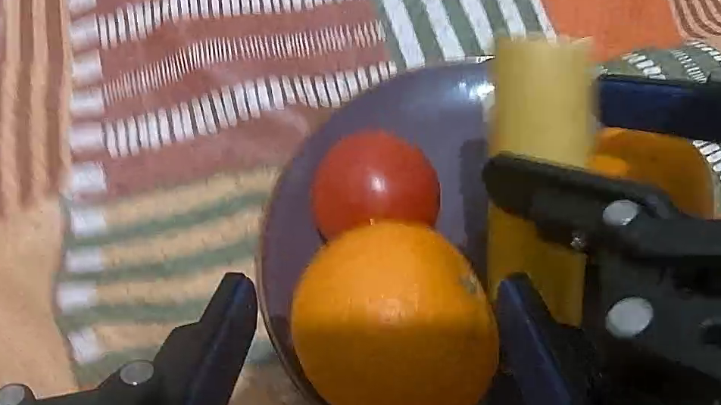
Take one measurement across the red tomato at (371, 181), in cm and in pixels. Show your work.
Real size ~ 4.8 cm
Edges: (310, 191), (436, 172)
Size in the image = sqrt((436 - 310)**2 + (191 - 172)**2) = 127 px
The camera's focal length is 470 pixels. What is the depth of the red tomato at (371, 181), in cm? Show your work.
Depth = focal length * real size / size in the image = 470 * 4.8 / 127 = 17.8 cm
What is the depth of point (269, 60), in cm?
24.5
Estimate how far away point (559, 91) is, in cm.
13.3
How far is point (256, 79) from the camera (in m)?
0.237
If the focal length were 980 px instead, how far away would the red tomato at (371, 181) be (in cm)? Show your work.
Depth = focal length * real size / size in the image = 980 * 4.8 / 127 = 37.0 cm
